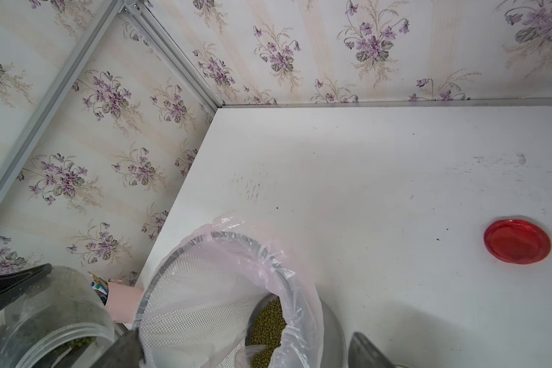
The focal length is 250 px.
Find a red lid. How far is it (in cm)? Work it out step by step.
Pixel: (517, 242)
Opposite edges: (517, 219), (517, 263)
Size in pixels = 263 - 219 = 44 px
True size: about 6.1 cm
Depth = focal length * true size / size in pixels = 250 * 6.1 / 44 = 34.7 cm
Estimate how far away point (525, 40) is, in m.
0.389
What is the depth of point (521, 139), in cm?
41.0
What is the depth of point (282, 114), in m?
0.706
